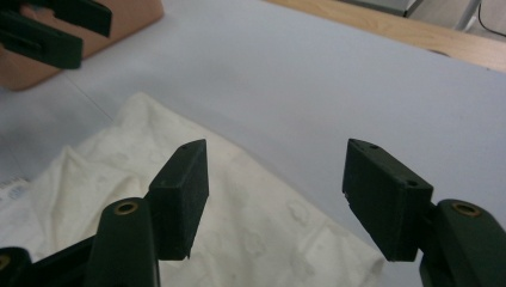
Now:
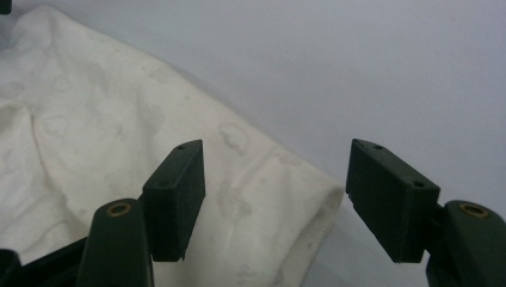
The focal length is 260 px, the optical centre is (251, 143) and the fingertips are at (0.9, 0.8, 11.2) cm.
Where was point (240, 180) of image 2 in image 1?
[305, 249]
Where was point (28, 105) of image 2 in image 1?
[137, 176]
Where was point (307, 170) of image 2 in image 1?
[353, 240]
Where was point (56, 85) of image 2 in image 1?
[152, 157]
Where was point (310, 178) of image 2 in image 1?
[357, 248]
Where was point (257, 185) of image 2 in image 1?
[316, 251]
